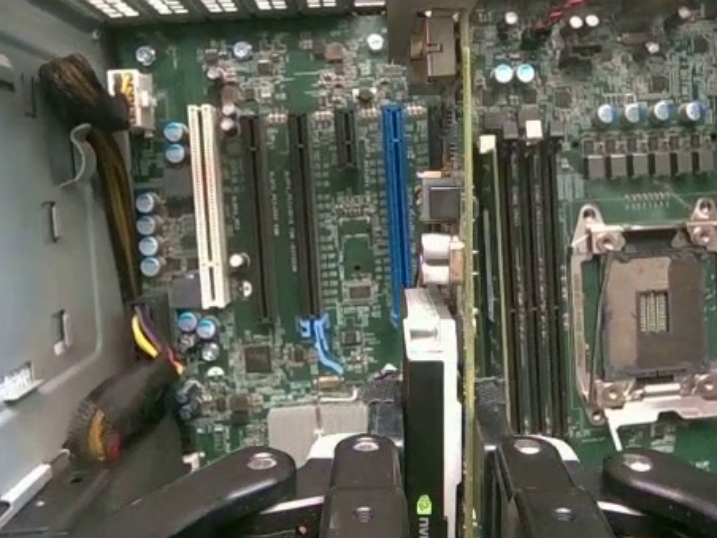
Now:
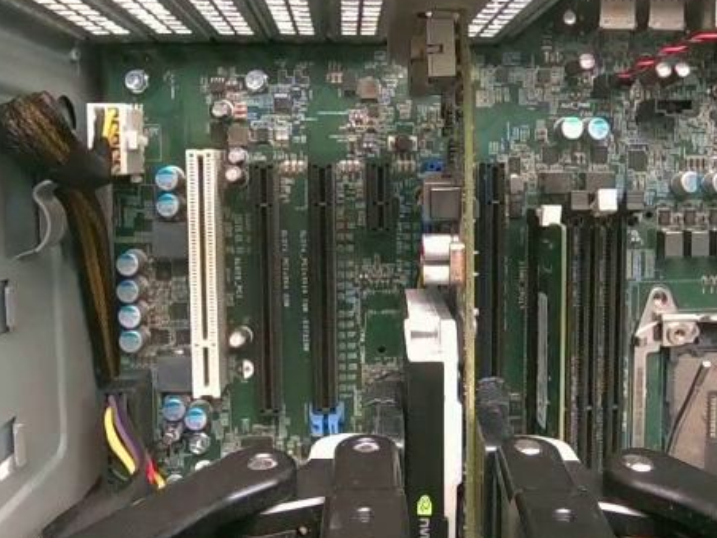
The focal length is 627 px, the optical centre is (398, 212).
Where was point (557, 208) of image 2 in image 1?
[492, 137]
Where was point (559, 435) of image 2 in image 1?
[508, 330]
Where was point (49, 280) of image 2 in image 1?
[84, 211]
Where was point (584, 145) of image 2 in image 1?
[516, 89]
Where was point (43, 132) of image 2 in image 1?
[78, 81]
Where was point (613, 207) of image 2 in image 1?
[538, 134]
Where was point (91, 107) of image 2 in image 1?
[110, 73]
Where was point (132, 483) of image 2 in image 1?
[157, 359]
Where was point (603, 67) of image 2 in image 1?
[528, 23]
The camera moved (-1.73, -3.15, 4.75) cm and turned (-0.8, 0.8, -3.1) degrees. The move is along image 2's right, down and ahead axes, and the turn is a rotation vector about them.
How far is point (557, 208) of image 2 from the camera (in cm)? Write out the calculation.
Match in image 1: (492, 137)
Lens distortion: small
With the camera's turn undone = (492, 137) rotated by (0.8, -0.8, 3.1) degrees = (487, 133)
Shift in y = 133 - 208 = -75 px
Pixels from centre = 133 - 212 = -79 px
Depth = (focal length * move down - pixels from centre * move ahead) / shift = (627 * (-3.15) - (-79) * 4.75) / (-75) = (-1975.05 - (-375.25)) / (-75) = -1599.8 / (-75) = 21.3 cm
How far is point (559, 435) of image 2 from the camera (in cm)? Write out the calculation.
Match in image 1: (508, 330)
Lens distortion: small
With the camera's turn undone = (508, 330) rotated by (0.8, -0.8, 3.1) degrees = (492, 326)
Shift in y = 326 - 435 = -109 px
Pixels from centre = 326 - 212 = 114 px
Depth = (focal length * move down - pixels from centre * move ahead) / shift = (627 * (-3.15) - 114 * 4.75) / (-109) = (-1975.05 - 541.5) / (-109) = -2516.55 / (-109) = 23.1 cm
